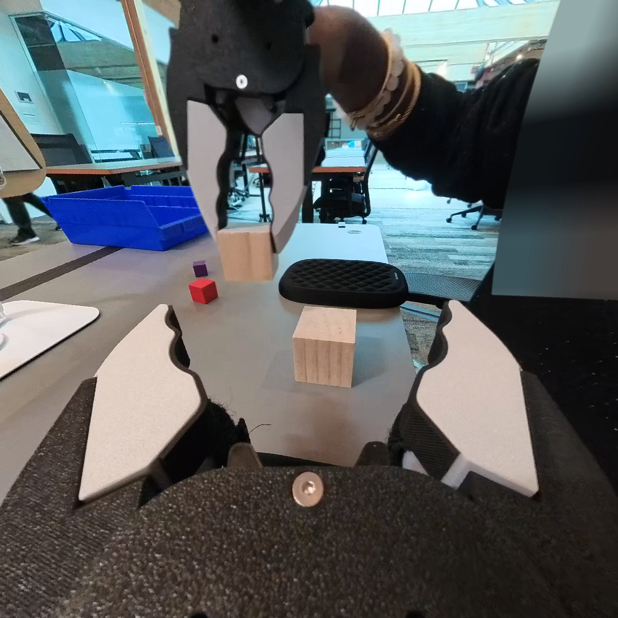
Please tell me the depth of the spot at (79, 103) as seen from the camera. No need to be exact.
407 centimeters
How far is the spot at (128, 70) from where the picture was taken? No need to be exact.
455 centimeters
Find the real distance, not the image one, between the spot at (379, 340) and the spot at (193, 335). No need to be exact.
21 centimeters
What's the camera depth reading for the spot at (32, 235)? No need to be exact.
301 centimeters
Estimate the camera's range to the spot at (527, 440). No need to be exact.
6 centimeters
